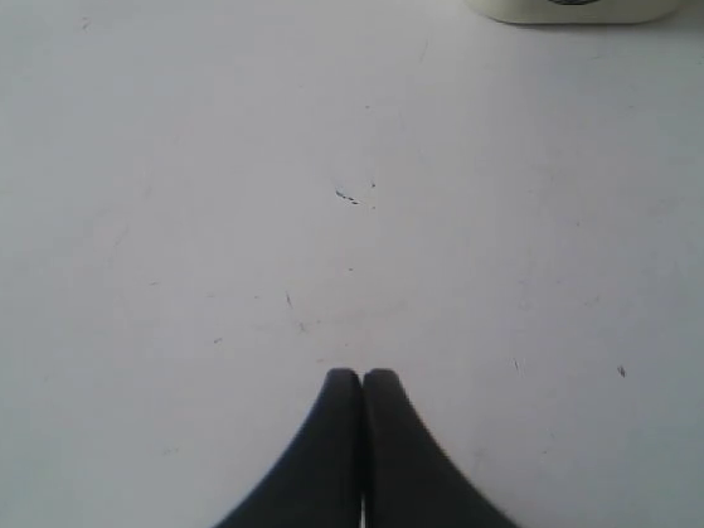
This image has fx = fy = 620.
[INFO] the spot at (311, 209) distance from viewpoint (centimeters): 30.8
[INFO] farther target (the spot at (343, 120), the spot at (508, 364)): spot at (343, 120)
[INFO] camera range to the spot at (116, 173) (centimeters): 32.9
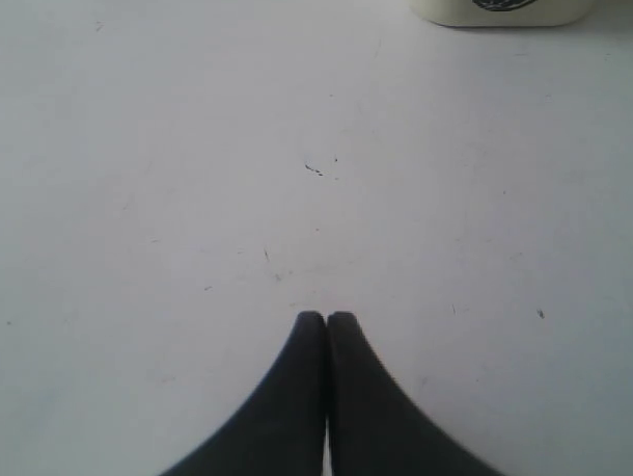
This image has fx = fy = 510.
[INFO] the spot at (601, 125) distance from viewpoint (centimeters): 36.2
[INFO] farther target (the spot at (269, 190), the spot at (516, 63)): spot at (516, 63)
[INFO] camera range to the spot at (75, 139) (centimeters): 36.6
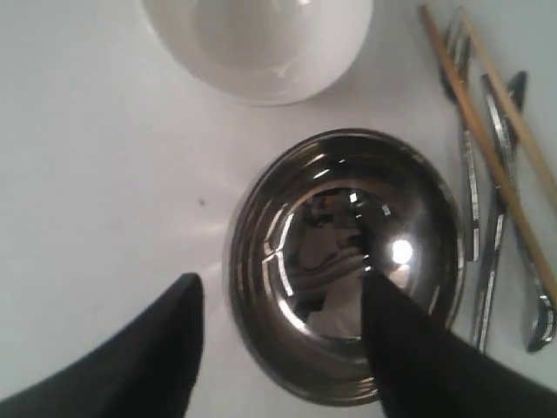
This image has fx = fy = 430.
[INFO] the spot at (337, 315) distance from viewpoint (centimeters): 20.9
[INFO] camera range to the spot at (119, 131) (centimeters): 22.7
